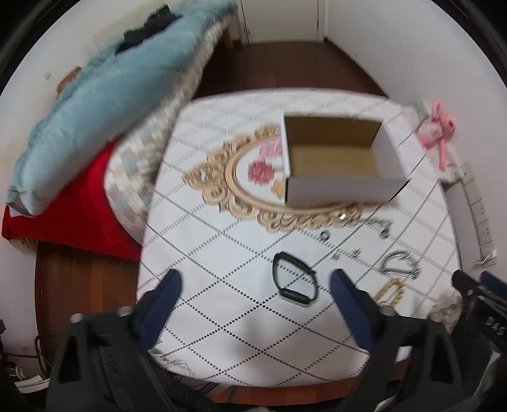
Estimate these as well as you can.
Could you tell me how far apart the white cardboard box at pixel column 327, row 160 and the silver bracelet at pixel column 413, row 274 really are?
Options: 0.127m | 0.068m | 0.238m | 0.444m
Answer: 0.238m
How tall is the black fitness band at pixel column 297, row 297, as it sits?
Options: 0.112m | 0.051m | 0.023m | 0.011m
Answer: 0.023m
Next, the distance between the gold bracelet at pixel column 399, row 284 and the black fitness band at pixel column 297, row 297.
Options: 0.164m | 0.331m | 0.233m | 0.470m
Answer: 0.164m
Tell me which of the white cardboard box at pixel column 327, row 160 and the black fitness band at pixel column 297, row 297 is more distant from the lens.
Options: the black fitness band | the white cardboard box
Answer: the white cardboard box
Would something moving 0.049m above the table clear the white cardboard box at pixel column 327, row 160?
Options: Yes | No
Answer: No
